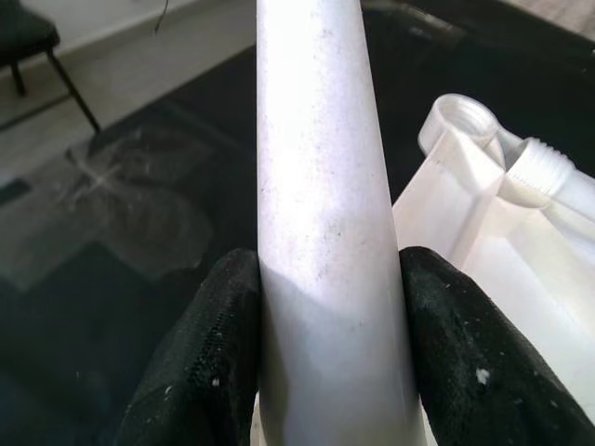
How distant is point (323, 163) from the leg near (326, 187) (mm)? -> 6 millimetres
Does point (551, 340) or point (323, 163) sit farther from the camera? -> point (551, 340)
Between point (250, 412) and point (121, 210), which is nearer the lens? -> point (250, 412)
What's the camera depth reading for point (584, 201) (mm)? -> 259 millimetres
